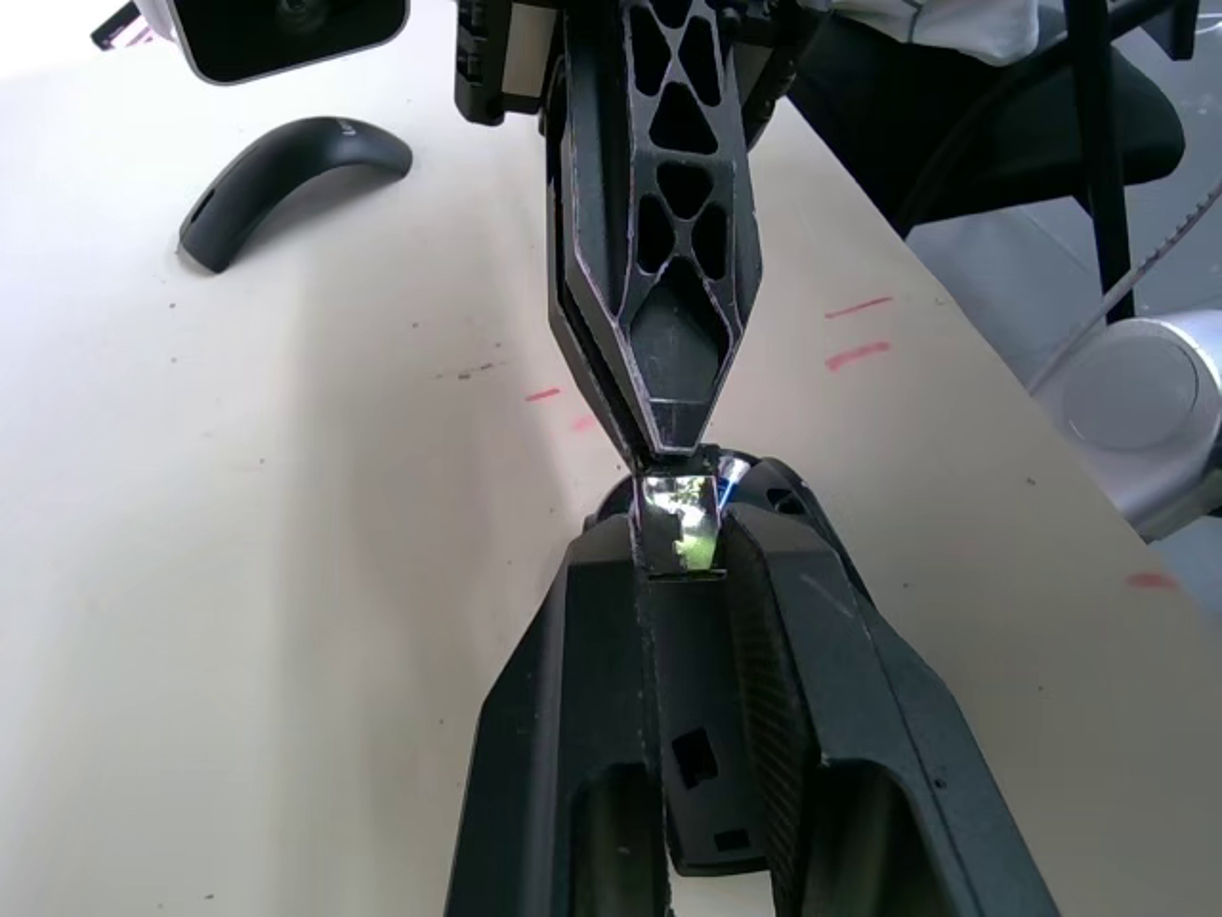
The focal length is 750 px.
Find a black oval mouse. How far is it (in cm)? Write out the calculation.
Location: (308, 148)
Edge pixels: (180, 235), (381, 130)
Size in pixels = √((381 - 180)² + (235 - 130)²) = 227 px
True size ≈ 10.3 cm
Depth = focal length × true size / size in pixels = 750 × 10.3 / 227 = 34.0 cm
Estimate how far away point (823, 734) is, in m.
0.06
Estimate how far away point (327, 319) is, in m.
0.29
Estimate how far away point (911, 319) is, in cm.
23.8
